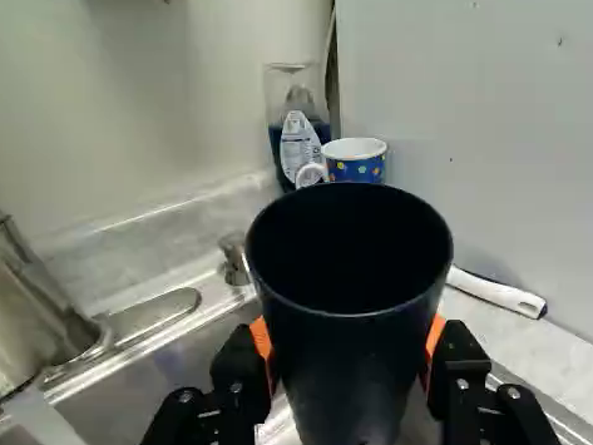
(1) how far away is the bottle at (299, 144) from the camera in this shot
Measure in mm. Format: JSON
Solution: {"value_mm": 439}
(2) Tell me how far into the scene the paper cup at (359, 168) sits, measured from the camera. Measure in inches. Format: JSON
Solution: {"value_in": 15}
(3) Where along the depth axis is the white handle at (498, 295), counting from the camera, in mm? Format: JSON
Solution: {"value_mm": 305}
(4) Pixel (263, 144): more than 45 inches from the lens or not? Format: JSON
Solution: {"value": false}
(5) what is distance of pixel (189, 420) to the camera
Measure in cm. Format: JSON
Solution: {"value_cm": 11}
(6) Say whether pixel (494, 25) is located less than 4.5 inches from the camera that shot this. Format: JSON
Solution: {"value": false}
